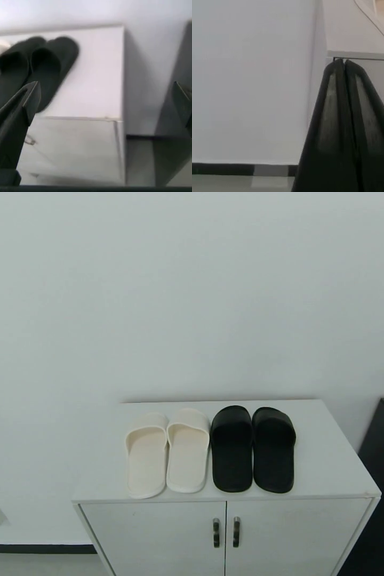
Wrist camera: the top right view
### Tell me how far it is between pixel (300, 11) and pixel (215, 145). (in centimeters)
about 45 cm

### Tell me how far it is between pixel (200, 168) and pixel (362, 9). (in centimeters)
about 67 cm

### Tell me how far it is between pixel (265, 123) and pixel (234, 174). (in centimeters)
about 24 cm

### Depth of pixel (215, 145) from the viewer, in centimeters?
about 77 cm

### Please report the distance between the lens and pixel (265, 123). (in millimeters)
about 705 mm

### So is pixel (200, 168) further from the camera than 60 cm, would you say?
yes

